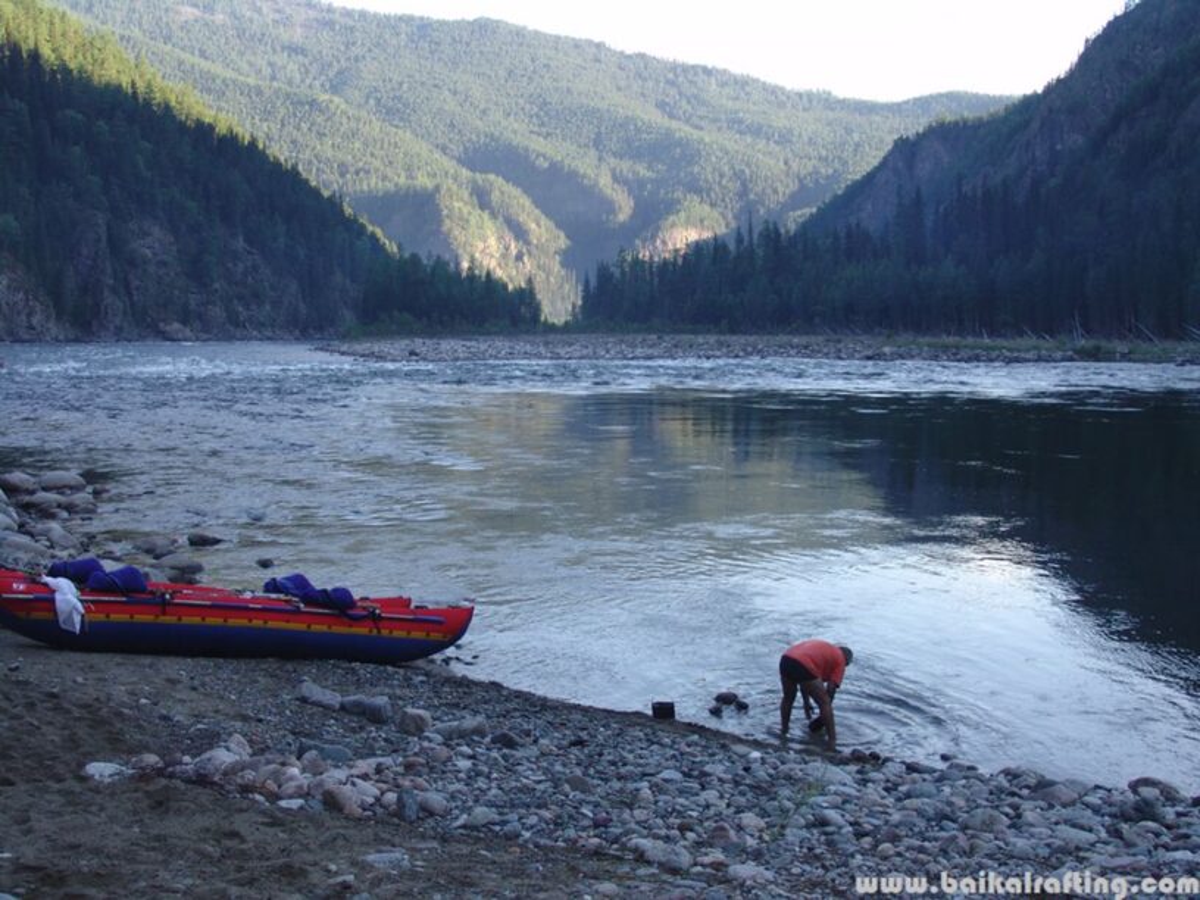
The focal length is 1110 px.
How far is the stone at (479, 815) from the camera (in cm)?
810.9
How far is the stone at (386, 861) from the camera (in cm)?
708.6
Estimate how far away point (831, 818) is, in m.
8.531
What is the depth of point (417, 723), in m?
10.383
